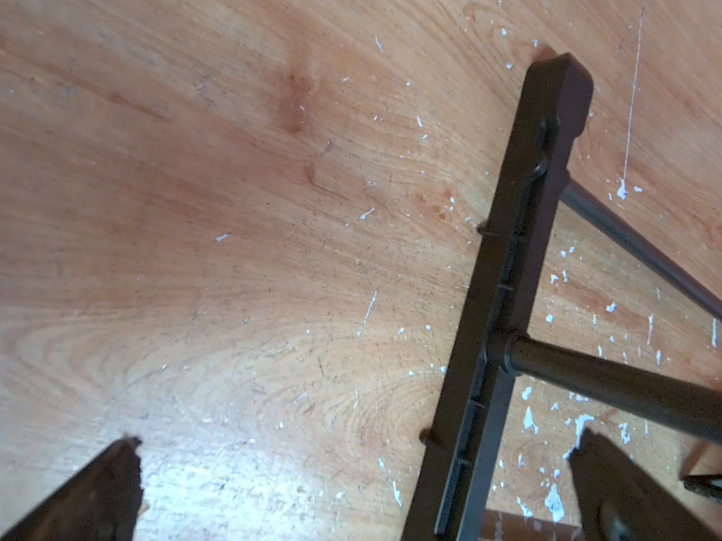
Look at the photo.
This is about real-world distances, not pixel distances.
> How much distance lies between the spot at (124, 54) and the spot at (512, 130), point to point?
7.7 inches
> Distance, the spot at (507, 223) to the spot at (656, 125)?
7.4 inches
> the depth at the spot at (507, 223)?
8.7 inches
